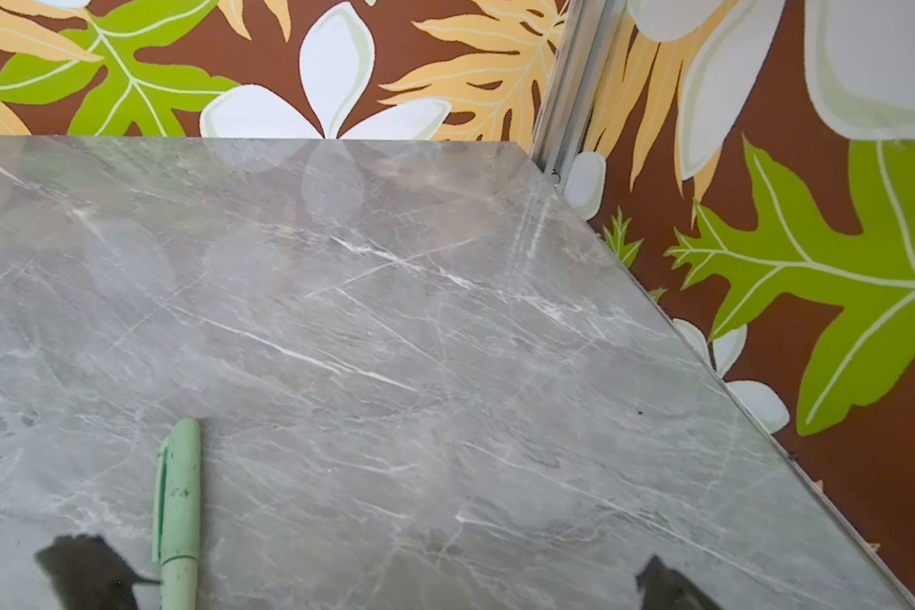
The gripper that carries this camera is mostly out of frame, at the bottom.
The green pen cap near (178, 488) is located 13.0 cm from the end effector's fingertips.
